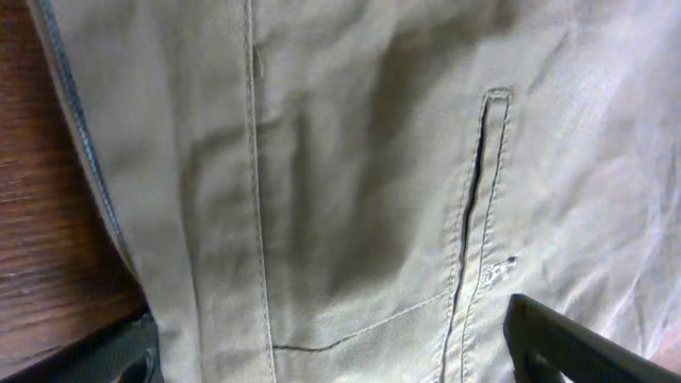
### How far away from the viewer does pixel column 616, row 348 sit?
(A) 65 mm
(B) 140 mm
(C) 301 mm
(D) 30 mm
A

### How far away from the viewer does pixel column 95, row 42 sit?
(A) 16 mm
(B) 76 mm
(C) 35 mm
B

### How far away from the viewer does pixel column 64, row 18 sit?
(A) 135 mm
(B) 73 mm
B

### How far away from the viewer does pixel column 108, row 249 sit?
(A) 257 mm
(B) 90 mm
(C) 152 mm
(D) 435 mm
B

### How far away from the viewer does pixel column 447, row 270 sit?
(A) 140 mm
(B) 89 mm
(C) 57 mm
A

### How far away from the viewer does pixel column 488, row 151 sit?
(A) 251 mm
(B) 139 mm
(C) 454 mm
B

